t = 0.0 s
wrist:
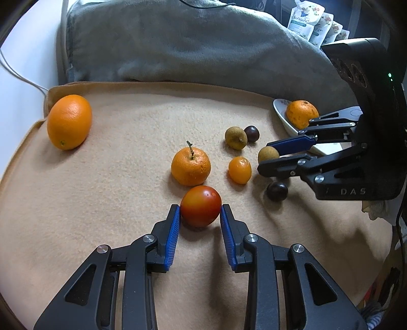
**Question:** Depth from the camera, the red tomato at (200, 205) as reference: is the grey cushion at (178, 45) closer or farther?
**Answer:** Farther

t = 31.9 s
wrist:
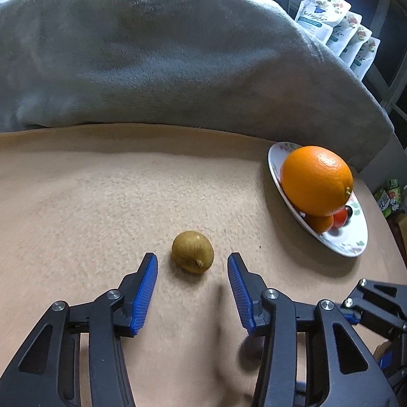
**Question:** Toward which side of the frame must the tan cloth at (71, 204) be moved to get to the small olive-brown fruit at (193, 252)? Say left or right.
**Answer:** Right

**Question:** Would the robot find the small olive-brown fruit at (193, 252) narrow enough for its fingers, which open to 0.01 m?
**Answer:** No

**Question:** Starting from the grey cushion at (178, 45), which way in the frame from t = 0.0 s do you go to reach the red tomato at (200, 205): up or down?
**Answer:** Down

